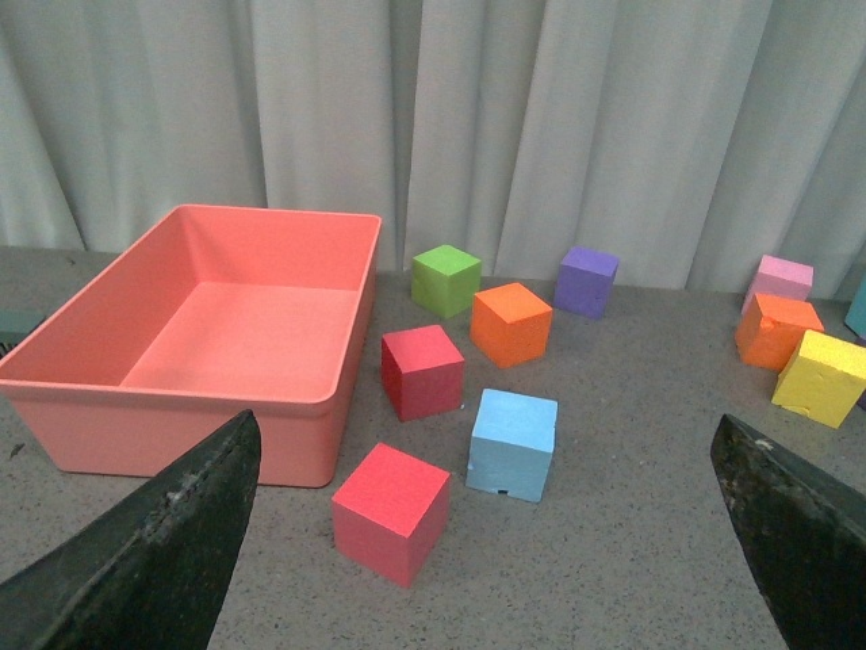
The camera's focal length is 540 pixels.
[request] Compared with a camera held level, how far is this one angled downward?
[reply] 32 degrees.
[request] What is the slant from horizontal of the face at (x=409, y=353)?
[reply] 1 degree.
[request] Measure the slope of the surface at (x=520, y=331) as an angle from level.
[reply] 88 degrees.
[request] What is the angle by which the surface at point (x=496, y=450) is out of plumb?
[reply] 2 degrees.
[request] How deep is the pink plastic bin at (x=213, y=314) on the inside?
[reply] 10.1 cm.
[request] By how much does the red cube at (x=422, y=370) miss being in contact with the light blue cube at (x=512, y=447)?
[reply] 4.4 cm.
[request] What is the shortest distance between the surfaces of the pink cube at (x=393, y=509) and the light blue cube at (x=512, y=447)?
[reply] 4.2 cm.
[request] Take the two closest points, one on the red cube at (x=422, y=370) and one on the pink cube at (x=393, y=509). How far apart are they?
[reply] 8.7 cm.
